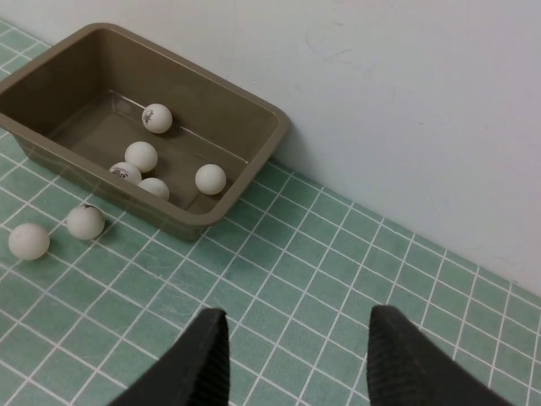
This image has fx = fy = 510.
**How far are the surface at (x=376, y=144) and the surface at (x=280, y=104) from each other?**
Approximately 13.6 cm.

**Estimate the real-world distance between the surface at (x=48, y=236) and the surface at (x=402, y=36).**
Around 43.4 cm.

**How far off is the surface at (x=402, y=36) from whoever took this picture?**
I'd estimate 53.5 cm.

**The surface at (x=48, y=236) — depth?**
Close to 56.3 cm.

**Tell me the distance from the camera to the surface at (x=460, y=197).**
I'd say 64.0 cm.

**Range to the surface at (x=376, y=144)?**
It's about 64.4 cm away.

